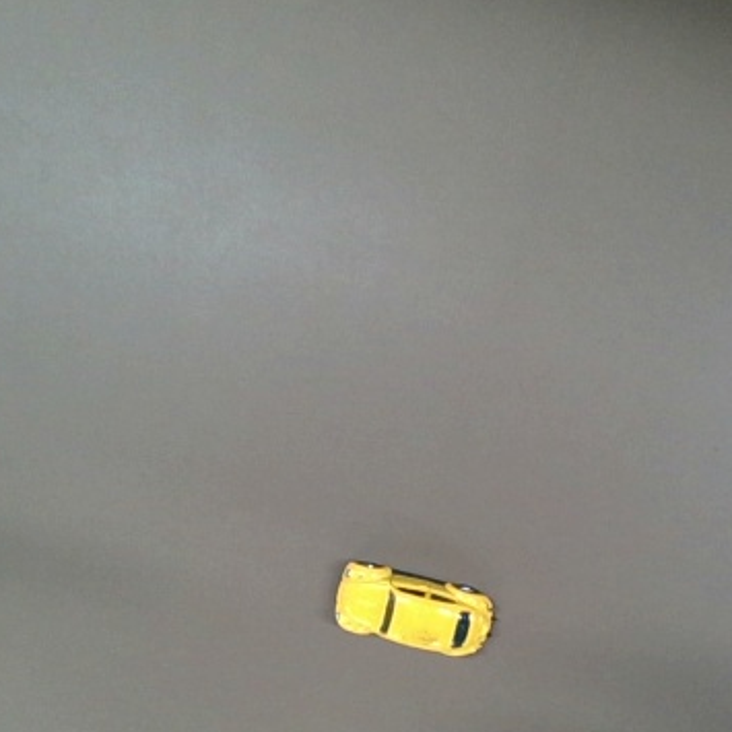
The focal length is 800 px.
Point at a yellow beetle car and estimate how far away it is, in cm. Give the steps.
Pixel: (413, 611)
Edge pixels: (339, 592), (490, 628)
Span in the image = sqrt((490 - 339)**2 + (628 - 592)**2) = 155 px
Actual span ~ 10.4 cm
Depth = focal length * actual span / span in the image = 800 * 10.4 / 155 = 53.7 cm
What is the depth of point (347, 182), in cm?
53.1
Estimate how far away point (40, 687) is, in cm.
59.1
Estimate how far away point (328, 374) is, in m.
0.547
